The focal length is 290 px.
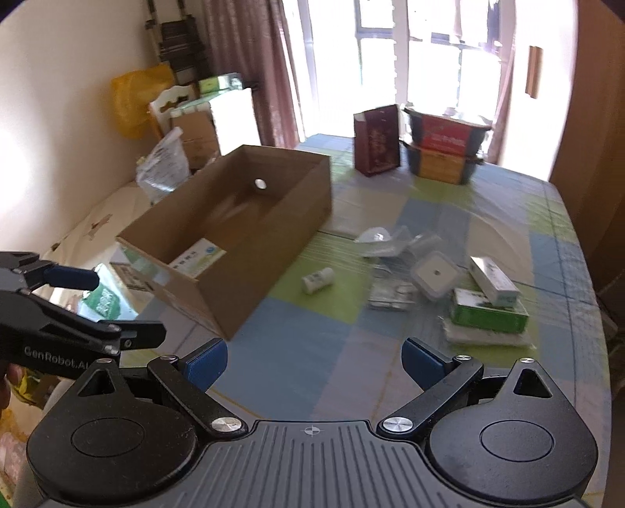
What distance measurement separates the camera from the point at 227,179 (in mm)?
569

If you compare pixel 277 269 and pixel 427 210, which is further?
pixel 427 210

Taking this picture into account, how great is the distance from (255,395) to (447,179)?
61.3cm

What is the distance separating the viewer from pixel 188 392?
0.069 m

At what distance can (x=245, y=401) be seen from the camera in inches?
13.17

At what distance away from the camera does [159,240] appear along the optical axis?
0.465m

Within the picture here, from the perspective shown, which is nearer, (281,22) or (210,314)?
(210,314)

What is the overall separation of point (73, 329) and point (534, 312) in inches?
21.70

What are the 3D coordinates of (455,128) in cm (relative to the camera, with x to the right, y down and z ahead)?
(29.9, -29.6, 50.0)

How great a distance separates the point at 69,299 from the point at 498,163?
2.143 m

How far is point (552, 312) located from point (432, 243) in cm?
25.6

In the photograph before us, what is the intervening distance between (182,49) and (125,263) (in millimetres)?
1625

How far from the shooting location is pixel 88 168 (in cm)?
119.5

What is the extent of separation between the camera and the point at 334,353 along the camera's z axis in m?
0.373

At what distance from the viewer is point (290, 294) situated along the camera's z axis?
0.450 meters

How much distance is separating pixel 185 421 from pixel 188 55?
2.182m

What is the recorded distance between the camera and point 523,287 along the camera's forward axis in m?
0.408

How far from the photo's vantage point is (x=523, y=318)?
0.321 metres

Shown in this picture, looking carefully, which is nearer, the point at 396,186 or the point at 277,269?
the point at 277,269

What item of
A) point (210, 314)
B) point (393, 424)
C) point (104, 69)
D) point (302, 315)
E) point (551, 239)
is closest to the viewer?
point (393, 424)

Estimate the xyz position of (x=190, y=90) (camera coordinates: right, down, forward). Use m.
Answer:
(-0.688, -1.030, 1.332)

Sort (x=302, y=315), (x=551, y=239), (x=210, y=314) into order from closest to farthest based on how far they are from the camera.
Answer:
(x=210, y=314)
(x=302, y=315)
(x=551, y=239)

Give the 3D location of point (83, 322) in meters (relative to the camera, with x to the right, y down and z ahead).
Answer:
(-0.116, 0.026, 0.114)
